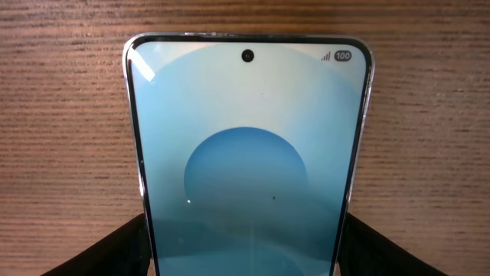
Query: Which ways, and how much each, should the gripper shift so its fingertips land on the phone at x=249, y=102? [cm] Just the number. Count right and down and forward as positive.
Result: [+0.2, -5.0, -0.3]
